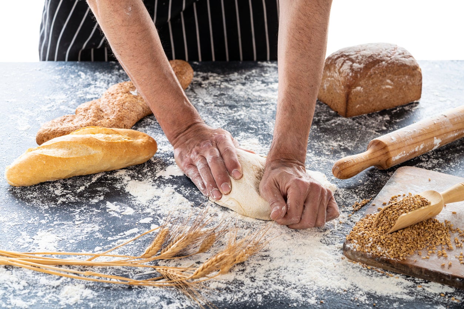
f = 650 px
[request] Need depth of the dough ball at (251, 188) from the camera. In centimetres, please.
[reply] Around 100.2 centimetres.
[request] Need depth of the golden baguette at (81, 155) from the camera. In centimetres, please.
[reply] Around 105.9 centimetres.
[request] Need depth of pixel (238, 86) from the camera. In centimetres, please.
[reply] Around 140.4 centimetres.
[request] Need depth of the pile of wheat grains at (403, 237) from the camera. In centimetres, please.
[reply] Around 91.4 centimetres.
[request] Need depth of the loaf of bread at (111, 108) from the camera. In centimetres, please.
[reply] Around 122.5 centimetres.
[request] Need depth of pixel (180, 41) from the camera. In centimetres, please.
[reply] Around 148.3 centimetres.
